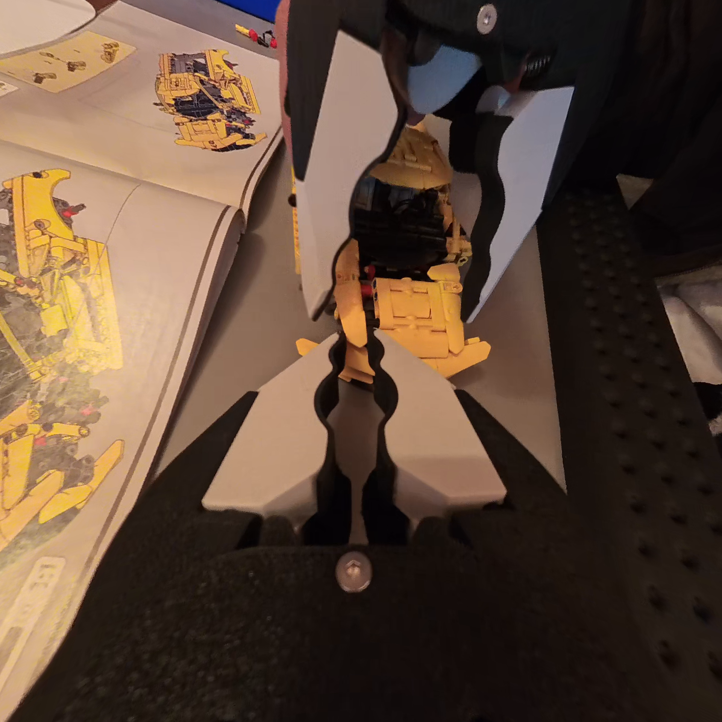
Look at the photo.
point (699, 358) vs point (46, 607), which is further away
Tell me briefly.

point (699, 358)

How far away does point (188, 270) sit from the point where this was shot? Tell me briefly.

Estimated at 16.3 cm.

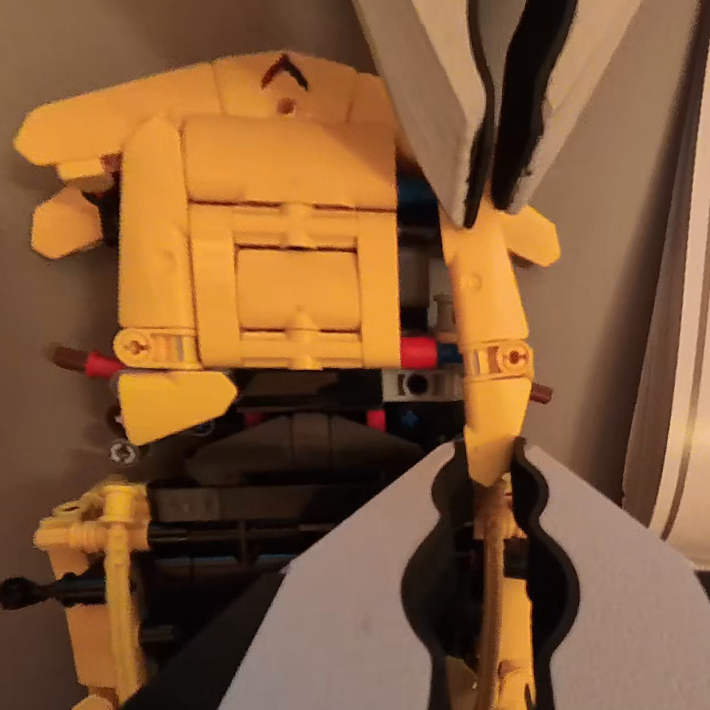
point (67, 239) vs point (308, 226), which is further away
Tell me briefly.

point (67, 239)

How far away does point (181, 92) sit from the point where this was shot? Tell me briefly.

Estimated at 15.1 cm.

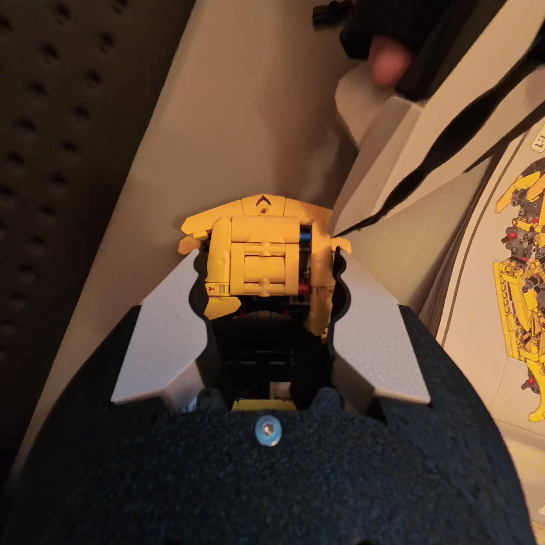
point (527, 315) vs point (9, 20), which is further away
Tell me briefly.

point (527, 315)

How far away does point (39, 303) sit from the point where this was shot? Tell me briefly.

Estimated at 16.2 cm.

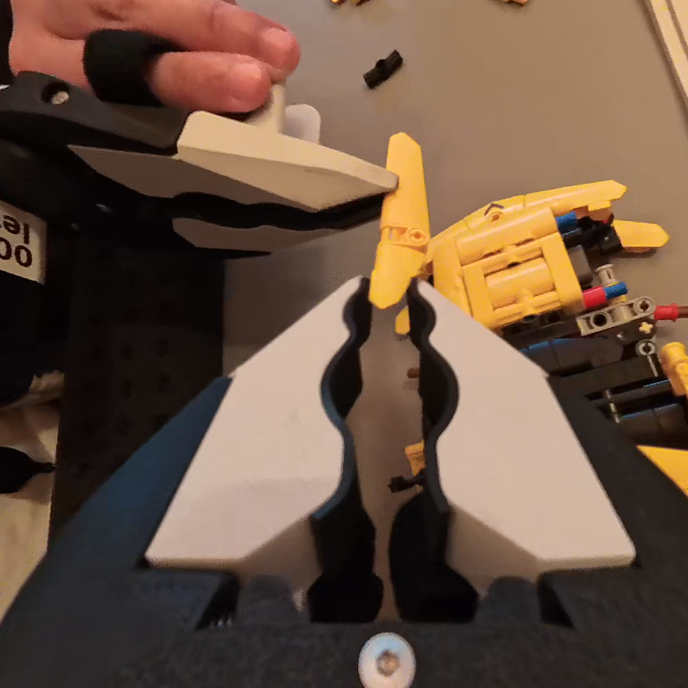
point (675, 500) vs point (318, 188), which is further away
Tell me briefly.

point (318, 188)

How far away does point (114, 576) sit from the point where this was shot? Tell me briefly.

Estimated at 6.6 cm.

